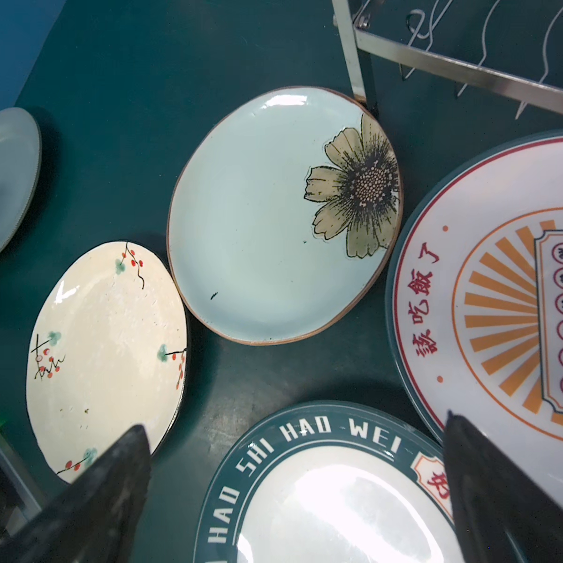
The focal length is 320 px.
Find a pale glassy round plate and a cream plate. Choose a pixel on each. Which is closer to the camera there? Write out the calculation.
Pale glassy round plate: at (286, 206), depth ≈ 26.3 cm
Cream plate: at (562, 276), depth ≈ 18.6 cm
Comparison: 18.6 < 26.3
Answer: cream plate
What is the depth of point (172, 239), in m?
0.28
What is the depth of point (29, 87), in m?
0.49
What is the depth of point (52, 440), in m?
0.29
